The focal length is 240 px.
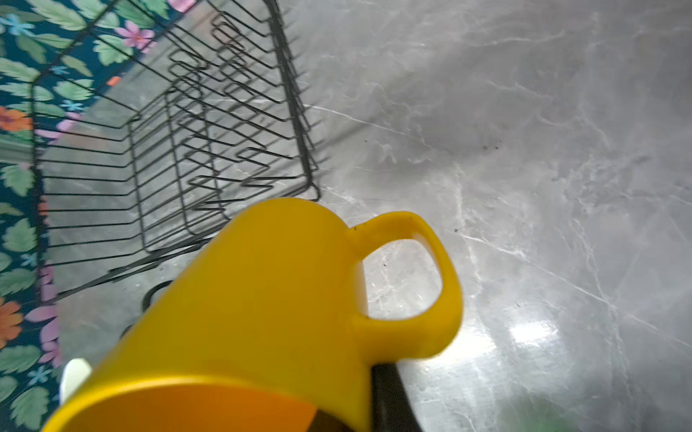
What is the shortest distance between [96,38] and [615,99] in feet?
2.653

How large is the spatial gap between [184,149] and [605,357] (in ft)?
1.971

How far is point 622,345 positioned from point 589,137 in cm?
17.5

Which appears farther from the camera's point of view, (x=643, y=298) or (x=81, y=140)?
(x=81, y=140)

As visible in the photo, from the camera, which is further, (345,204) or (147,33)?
(147,33)

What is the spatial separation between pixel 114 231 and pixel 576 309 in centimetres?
73.0

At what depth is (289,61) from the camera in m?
0.348

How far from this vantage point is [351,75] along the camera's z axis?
31.5 cm

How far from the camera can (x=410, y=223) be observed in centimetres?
10.3

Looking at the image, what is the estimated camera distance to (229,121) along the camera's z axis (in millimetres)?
385

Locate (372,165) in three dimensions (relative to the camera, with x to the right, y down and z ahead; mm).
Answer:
(13, -50, 298)

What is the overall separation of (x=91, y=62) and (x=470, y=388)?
0.843 m

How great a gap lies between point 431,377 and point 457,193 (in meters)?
0.188

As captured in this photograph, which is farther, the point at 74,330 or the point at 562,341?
the point at 74,330

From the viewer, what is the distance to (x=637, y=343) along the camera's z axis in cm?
20.6

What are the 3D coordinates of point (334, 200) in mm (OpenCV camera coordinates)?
(-35, -10, 313)

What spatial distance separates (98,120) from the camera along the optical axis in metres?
0.522

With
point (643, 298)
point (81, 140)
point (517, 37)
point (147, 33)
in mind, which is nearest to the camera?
point (643, 298)

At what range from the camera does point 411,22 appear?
11.49 inches

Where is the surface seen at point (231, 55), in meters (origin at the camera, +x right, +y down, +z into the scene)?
(-0.214, -0.234, 0.395)

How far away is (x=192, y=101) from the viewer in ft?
1.371

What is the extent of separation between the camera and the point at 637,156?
0.698 ft

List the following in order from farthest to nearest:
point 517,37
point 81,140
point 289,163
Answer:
point 81,140, point 289,163, point 517,37
